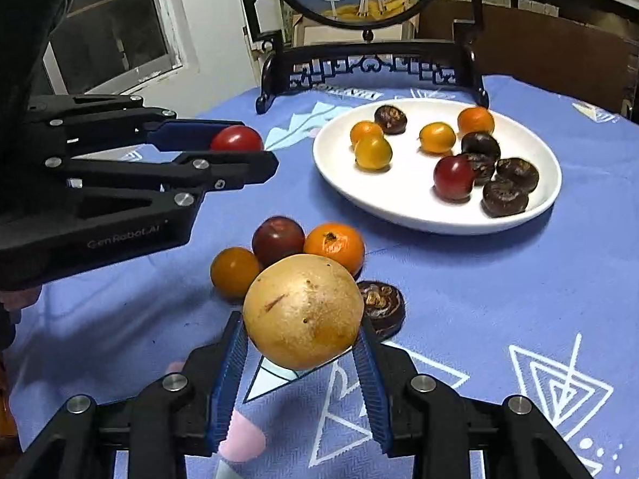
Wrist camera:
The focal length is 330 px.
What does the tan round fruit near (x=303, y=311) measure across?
3.9 cm
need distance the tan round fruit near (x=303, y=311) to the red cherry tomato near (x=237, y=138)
10.0 cm
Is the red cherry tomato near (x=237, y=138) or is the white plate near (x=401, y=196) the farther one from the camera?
The white plate
